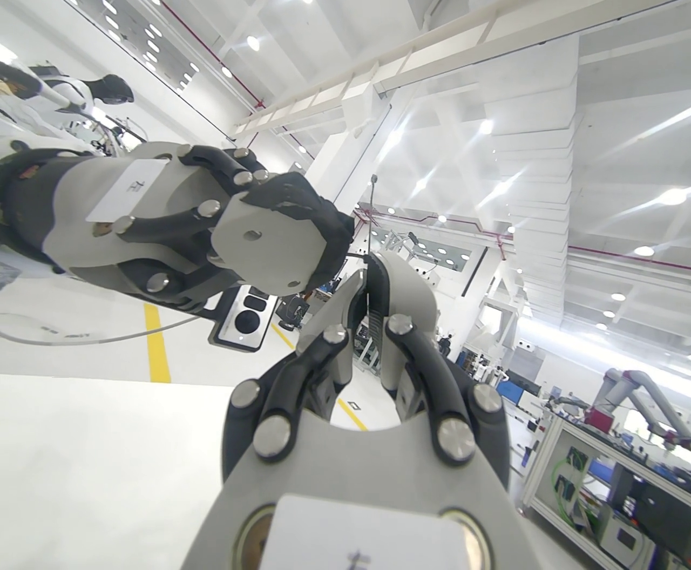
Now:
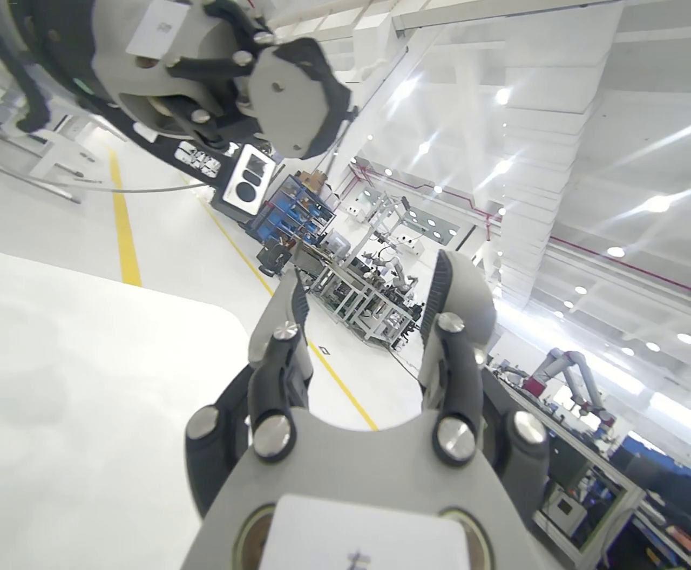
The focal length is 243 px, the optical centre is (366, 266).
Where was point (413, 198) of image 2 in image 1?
[419, 231]
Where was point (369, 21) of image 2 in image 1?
[354, 91]
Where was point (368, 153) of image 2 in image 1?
[369, 197]
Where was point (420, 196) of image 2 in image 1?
[426, 228]
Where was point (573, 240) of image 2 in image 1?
[595, 246]
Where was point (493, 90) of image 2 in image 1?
[475, 124]
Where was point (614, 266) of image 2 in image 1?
[647, 266]
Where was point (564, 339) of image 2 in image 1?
[616, 354]
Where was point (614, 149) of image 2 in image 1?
[610, 153]
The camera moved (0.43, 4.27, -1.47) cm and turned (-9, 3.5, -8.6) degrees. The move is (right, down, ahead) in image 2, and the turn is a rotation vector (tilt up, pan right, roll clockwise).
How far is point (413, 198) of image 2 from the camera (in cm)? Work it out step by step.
Match in image 1: (419, 231)
Lens distortion: small
Without the rotation = (419, 231) rotated by (9, -3.5, 8.6) degrees = (413, 199)
Shift in y = 199 - 198 = 1 px, too small to triangulate
Depth ~ 674.2 cm
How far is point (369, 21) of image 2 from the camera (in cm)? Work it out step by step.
Match in image 1: (354, 91)
Lens distortion: small
Without the rotation = (354, 91) rotated by (9, -3.5, 8.6) degrees = (370, 24)
Shift in y = 24 - 21 = 3 px, too small to triangulate
Depth ~ 376.5 cm
